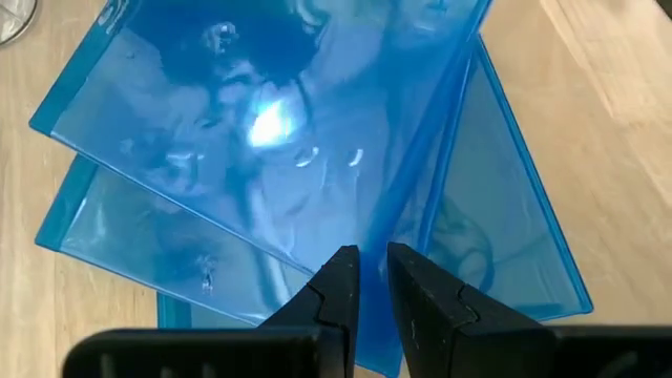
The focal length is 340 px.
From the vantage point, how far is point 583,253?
13.9 cm

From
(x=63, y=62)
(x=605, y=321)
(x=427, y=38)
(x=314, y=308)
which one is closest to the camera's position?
(x=314, y=308)

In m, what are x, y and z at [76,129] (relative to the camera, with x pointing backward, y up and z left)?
(-0.170, 0.032, 0.133)

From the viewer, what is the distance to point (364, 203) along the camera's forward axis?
14.7cm

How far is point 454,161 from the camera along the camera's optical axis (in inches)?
5.96

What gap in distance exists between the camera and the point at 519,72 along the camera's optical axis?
0.547 feet

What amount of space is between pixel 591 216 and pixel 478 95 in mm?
72

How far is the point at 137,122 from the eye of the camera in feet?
0.559

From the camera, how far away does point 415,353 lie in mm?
81

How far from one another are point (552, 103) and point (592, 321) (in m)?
0.097

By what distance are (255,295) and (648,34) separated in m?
0.221

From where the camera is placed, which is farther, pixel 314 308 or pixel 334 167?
pixel 334 167

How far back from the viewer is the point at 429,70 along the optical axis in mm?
157

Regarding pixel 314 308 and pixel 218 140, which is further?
pixel 218 140

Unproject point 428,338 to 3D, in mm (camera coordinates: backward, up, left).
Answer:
(-71, -30, -19)

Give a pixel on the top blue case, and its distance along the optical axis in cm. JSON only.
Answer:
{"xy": [315, 200], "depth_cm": 15.2}

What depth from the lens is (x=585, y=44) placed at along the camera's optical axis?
16.6 cm

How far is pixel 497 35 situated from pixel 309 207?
132 mm
